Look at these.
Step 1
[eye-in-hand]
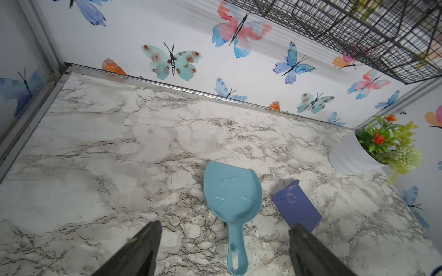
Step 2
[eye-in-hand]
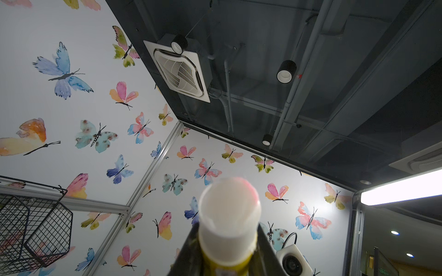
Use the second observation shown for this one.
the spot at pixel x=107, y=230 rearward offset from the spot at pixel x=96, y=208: 10.0 cm
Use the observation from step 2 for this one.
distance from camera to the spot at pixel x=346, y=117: 223.6 cm
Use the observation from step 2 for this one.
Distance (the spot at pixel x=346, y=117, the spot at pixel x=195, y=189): 245.0 cm
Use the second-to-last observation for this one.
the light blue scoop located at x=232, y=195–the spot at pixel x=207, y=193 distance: 5.7 cm
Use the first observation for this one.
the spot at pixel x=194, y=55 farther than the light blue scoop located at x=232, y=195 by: 7.9 cm
